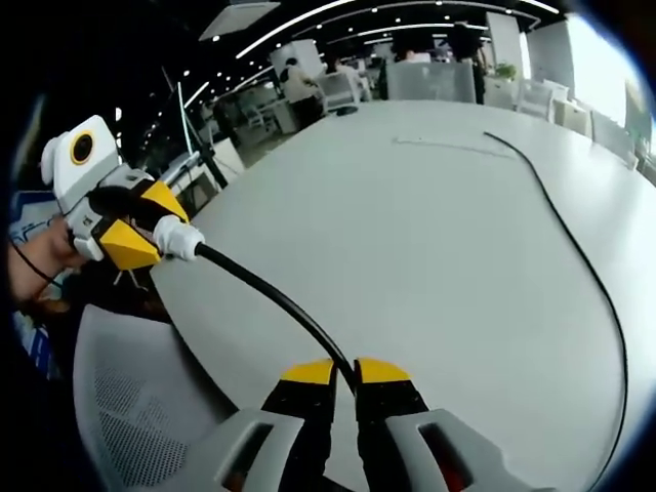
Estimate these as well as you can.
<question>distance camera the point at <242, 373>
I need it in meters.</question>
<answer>0.194 m.</answer>
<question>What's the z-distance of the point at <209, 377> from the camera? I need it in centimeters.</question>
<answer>20.6 cm.</answer>
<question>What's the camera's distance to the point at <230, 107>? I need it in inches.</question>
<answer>153.0 in.</answer>
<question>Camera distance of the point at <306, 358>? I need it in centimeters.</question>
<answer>19.2 cm.</answer>
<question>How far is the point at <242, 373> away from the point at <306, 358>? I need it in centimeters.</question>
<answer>7.9 cm.</answer>
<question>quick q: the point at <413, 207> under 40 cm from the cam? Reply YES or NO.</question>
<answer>YES.</answer>
